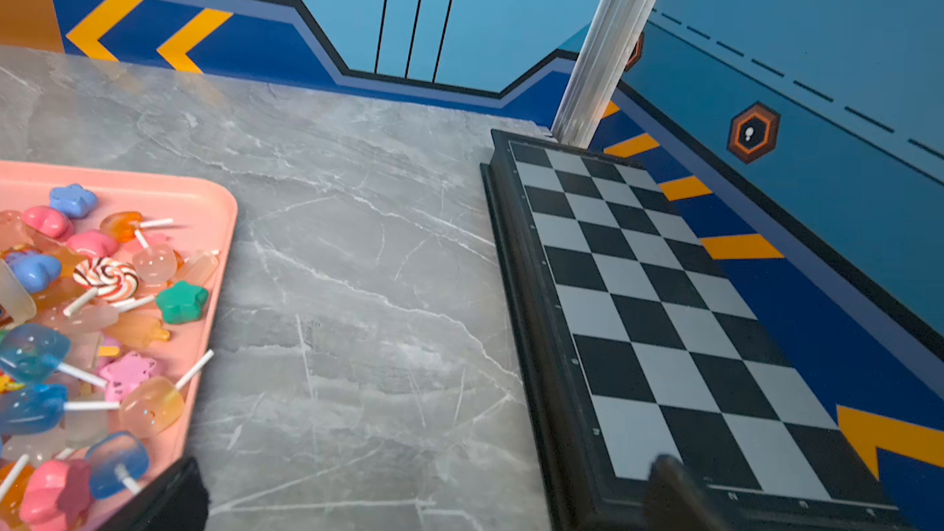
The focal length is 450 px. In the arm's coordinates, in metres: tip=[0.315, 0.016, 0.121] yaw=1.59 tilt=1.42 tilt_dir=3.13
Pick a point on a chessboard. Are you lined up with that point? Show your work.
Chessboard: pixel (656, 369)
Spot straight below the gripper: below the picture
Error right in the picture: about 0.139 m
Error up in the picture: about 0.103 m
Picture right, in the arm's axes = (cos(yaw), sin(yaw)) = (cos(1.59), sin(1.59)) = (-0.019, 1.000)
Picture up, in the arm's axes = (-sin(yaw), cos(yaw)) = (-1.000, -0.019)
Move = error right * picture right + error up * picture up = 0.139 * (-0.019, 1.000) + 0.103 * (-1.000, -0.019) = (-0.106, 0.137) m
Target = tip + move = (0.315, 0.016) + (-0.106, 0.137) = (0.209, 0.153) m
Distance to move = sqrt((-0.106)^2 + 0.137^2) = 0.173 m
Lined up (within 0.02 m)? 0.173 >= 0.02, so no
